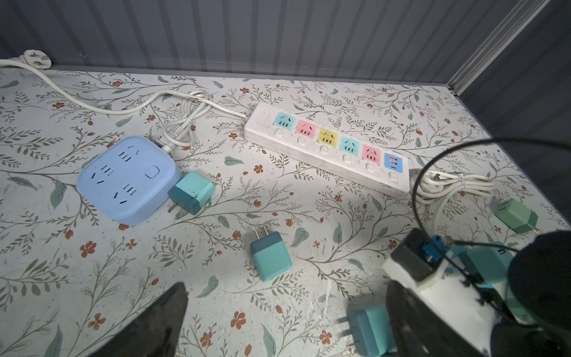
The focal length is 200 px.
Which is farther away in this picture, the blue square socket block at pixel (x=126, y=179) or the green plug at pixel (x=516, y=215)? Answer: The green plug.
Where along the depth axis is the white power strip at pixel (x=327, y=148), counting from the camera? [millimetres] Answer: Approximately 349 millimetres.
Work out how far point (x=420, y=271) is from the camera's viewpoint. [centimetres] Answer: Approximately 17.6 centimetres.
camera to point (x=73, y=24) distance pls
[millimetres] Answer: I'd say 365 millimetres.
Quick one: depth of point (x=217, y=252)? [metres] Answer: 0.264 metres.
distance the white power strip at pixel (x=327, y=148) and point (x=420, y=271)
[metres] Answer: Looks like 0.219 metres.
